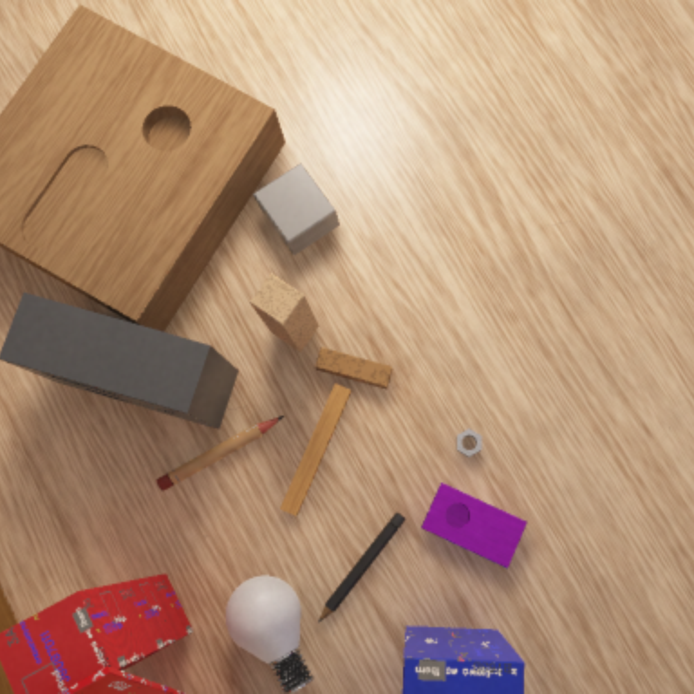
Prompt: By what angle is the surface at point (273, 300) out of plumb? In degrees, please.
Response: 90

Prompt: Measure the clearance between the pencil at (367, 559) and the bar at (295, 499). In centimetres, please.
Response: 6.0

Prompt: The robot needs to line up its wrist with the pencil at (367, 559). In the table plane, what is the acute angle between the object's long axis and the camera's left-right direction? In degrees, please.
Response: 51

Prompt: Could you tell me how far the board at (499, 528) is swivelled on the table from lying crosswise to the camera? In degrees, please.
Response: 25

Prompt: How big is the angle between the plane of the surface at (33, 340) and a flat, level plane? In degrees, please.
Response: 0

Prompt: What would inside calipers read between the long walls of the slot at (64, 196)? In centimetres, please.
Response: 3.5

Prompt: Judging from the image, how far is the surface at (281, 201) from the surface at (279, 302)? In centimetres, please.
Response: 12.0

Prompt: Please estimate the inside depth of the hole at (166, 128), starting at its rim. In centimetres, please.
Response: 1.8

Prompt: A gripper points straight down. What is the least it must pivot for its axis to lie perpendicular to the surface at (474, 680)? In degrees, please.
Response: 0

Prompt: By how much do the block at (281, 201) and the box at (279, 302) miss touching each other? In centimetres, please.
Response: 4.4

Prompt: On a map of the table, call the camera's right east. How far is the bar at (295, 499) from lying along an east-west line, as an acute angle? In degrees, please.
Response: 66

